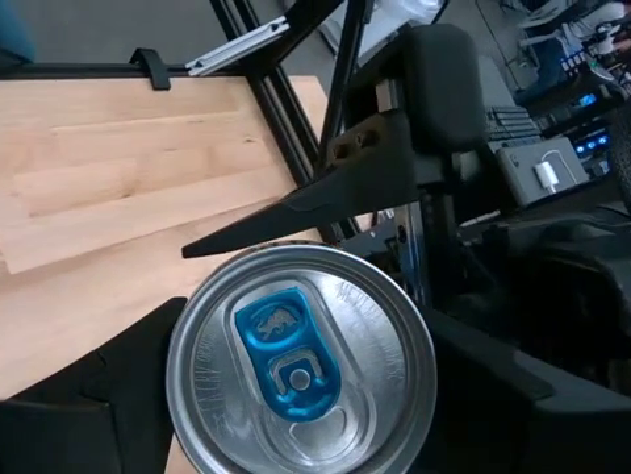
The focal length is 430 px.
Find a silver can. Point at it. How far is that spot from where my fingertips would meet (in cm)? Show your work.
Where the fingertips would meet: at (295, 311), depth ≈ 10.9 cm
Silver can: at (303, 360), depth ≈ 7.9 cm
Forward = object depth − fingertip depth = 7.9 − 10.9 = -3.0 cm
Right of the fingertips ≈ -0.1 cm
Down from the fingertips ≈ 0.4 cm
Total distance = √(forward² + right² + down²) = √((-3.0)² + (-0.1)² + 0.4²) = 3.0 cm
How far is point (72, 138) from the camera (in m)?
0.457
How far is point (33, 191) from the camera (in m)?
0.412
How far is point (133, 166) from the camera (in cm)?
49.1
